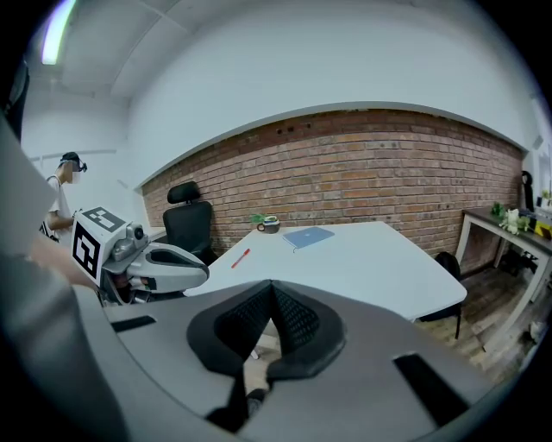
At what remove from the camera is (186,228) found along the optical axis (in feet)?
3.46

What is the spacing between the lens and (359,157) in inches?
26.98

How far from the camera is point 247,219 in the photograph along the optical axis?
1043 mm

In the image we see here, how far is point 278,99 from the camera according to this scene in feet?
2.04

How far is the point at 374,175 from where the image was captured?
26.75 inches

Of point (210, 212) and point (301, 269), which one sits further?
point (210, 212)

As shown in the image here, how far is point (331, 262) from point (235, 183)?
882 millimetres

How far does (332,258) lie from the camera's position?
41.7 cm

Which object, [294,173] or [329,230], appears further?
[294,173]

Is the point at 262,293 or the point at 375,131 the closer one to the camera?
the point at 262,293

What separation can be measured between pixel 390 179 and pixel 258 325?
3.269 feet

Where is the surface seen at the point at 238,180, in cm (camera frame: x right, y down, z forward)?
(-27.6, -28.9, 98.5)

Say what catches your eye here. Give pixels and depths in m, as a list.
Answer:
- notebook (308, 236): 0.624 m

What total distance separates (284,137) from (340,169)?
425 millimetres

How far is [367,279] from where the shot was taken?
287mm

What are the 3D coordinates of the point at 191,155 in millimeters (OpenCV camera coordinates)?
(-806, -604, 1081)

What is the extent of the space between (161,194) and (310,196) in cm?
179.9

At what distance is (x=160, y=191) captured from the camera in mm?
1380
